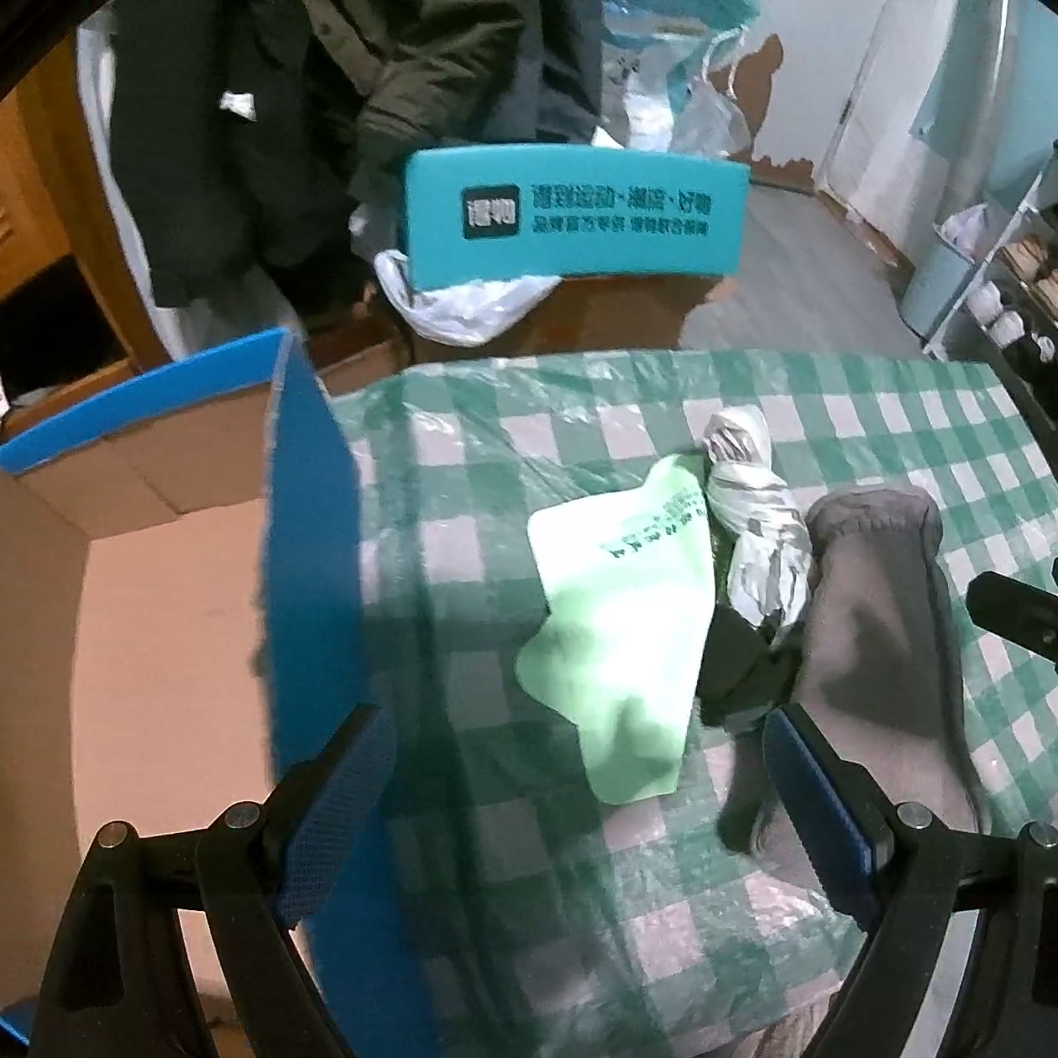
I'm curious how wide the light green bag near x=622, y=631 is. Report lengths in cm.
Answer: Roughly 7.8 cm.
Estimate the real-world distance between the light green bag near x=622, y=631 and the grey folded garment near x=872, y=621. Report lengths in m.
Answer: Around 0.119 m.
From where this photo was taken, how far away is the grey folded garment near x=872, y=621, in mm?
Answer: The camera is 208 mm from the grey folded garment near x=872, y=621.
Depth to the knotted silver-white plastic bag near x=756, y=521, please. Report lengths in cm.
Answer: It's about 24.8 cm away.
